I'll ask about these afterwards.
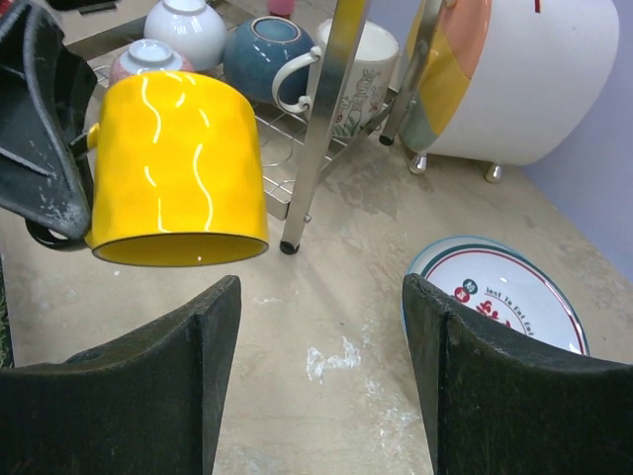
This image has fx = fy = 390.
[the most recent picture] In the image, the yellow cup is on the left.
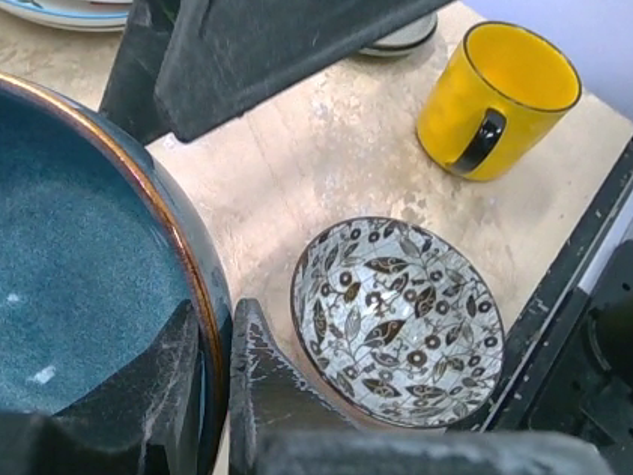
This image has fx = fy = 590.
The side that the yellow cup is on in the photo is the right.
